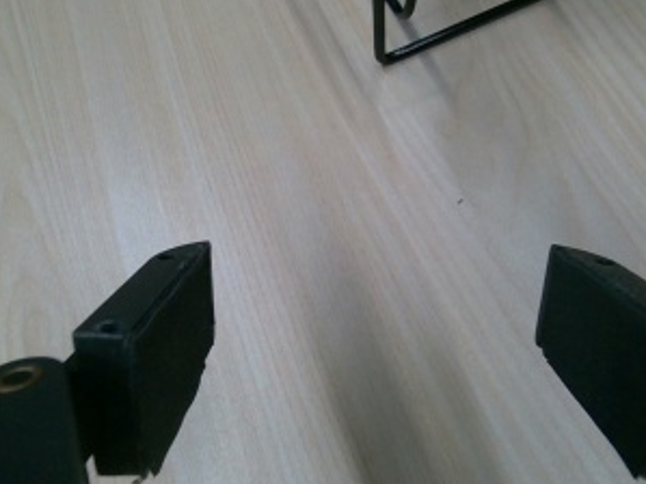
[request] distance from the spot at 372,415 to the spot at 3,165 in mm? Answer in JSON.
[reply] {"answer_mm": 172}
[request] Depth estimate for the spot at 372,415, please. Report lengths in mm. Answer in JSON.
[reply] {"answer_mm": 142}
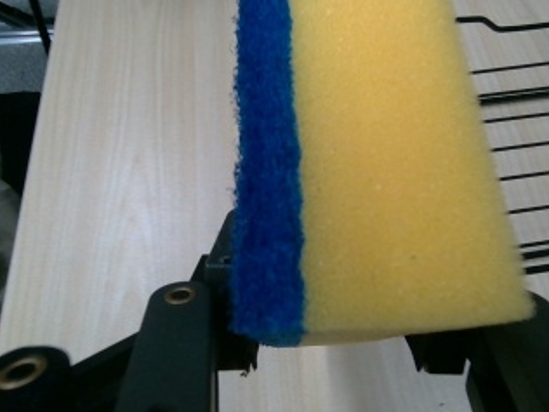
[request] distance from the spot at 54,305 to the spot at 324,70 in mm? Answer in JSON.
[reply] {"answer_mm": 209}
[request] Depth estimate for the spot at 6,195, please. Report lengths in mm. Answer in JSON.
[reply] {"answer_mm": 320}
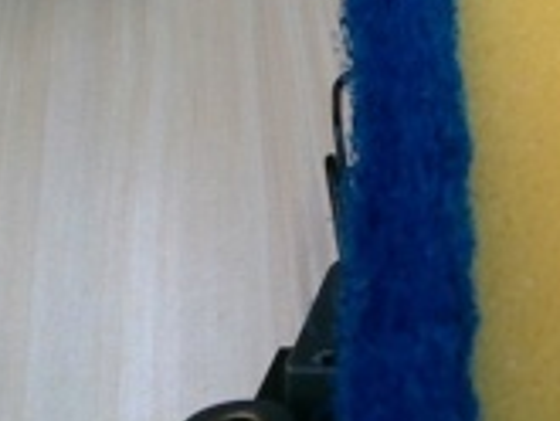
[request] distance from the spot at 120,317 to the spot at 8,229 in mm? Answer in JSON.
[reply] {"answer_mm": 58}
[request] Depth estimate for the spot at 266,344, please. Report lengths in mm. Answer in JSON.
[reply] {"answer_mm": 251}
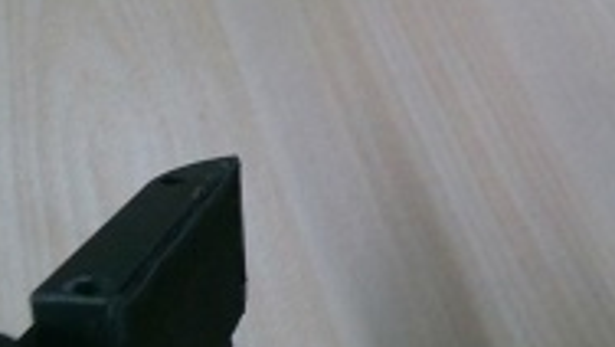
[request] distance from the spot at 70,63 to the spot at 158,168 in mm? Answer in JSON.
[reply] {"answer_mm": 40}
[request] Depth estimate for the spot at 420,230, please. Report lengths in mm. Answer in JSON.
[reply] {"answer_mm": 149}
